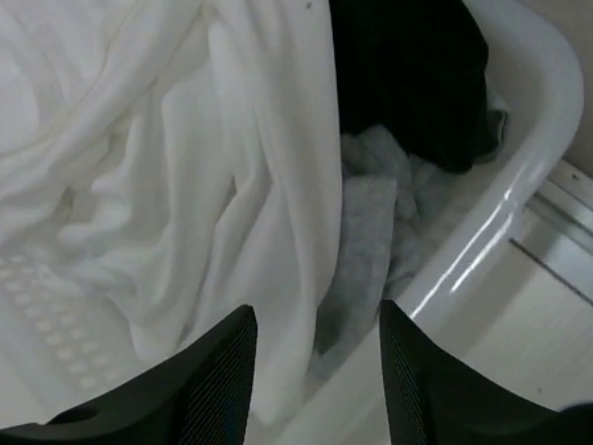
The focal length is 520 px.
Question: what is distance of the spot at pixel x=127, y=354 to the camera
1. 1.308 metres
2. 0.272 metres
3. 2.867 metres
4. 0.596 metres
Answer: 2.

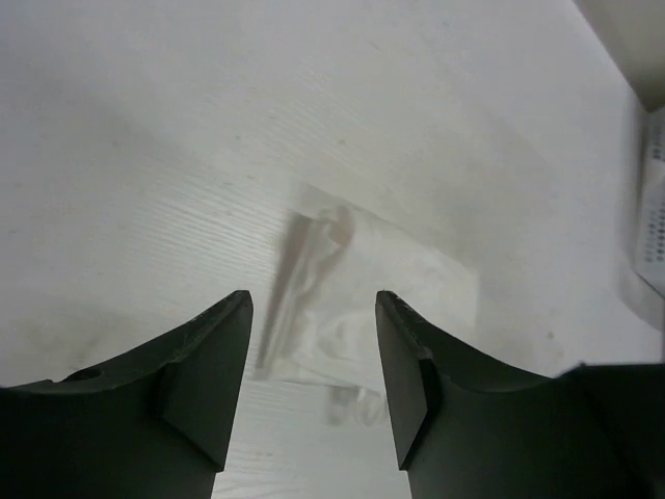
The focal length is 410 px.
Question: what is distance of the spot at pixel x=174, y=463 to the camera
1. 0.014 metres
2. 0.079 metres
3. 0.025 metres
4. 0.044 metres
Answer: 2.

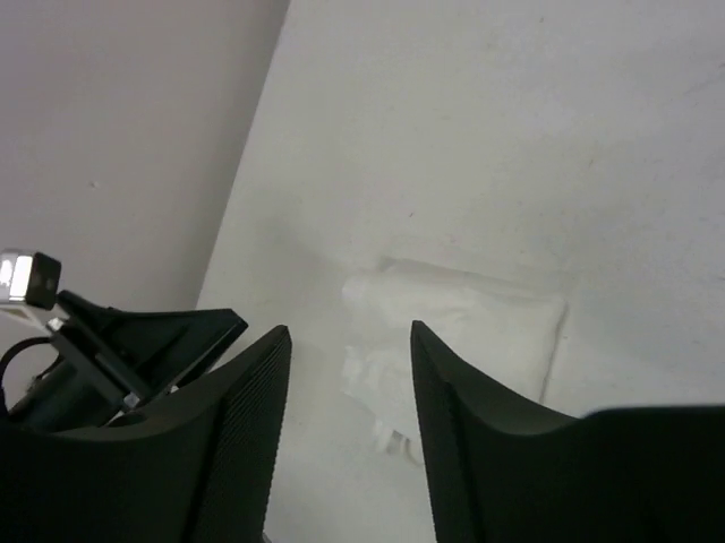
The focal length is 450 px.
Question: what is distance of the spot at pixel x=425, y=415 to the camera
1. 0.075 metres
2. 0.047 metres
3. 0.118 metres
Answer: 3.

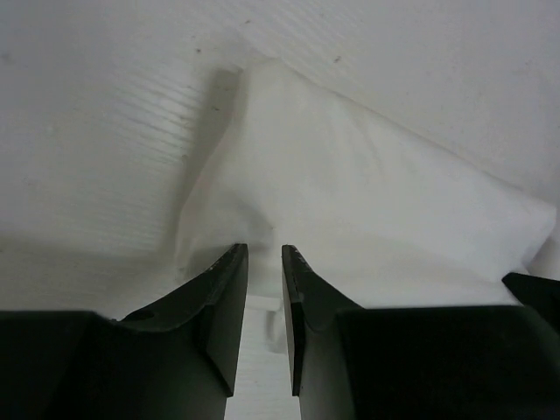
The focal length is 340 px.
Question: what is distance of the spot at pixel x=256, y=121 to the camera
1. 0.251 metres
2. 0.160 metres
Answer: 2.

